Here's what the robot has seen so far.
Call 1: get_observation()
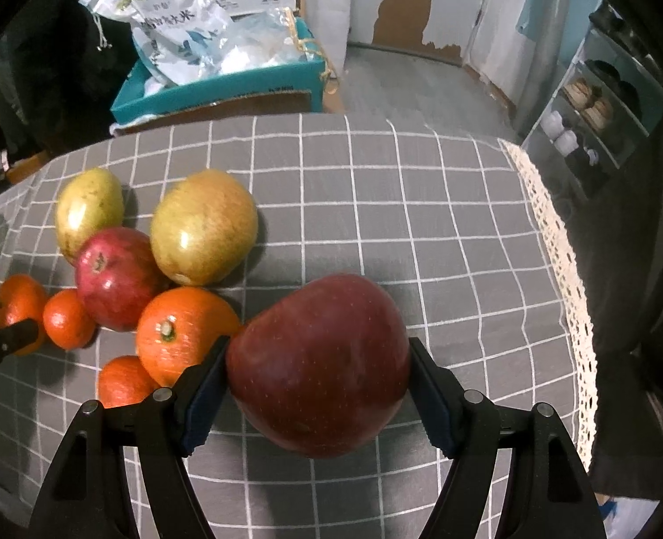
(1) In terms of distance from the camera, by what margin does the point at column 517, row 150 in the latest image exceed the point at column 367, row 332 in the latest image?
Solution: Roughly 14.0 centimeters.
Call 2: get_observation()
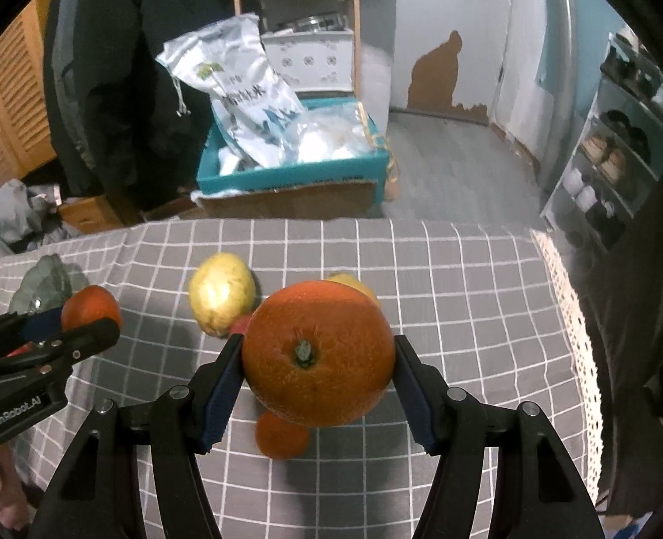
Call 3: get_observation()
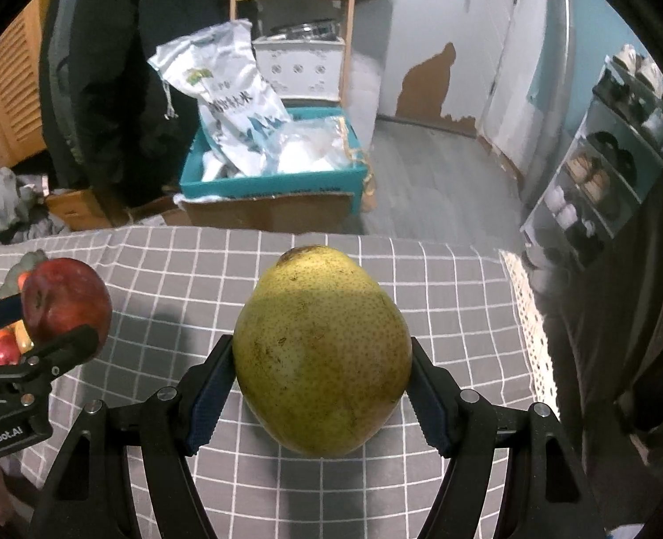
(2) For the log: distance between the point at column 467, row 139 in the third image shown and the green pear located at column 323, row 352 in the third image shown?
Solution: Roughly 185.5 centimeters.
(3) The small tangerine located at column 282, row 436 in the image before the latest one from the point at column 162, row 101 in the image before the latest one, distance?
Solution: Roughly 67.9 centimeters.
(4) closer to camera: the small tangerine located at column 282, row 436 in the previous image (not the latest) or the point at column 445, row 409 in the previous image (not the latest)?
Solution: The point at column 445, row 409 in the previous image (not the latest).
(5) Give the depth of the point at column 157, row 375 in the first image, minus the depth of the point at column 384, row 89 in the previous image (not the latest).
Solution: -76.3 centimeters.
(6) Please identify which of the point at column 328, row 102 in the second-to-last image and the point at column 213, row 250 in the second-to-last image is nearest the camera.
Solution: The point at column 213, row 250 in the second-to-last image.
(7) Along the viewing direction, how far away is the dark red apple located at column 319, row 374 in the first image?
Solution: Roughly 7.4 centimeters.
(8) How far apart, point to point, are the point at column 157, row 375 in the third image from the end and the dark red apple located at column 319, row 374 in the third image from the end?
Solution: Roughly 9.7 centimeters.
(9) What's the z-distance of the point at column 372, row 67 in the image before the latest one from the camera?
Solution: Roughly 80.1 centimeters.
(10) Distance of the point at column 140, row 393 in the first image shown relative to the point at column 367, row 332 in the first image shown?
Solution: Roughly 12.8 centimeters.
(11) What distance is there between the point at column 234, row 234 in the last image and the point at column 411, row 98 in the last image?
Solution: Roughly 149.7 centimeters.
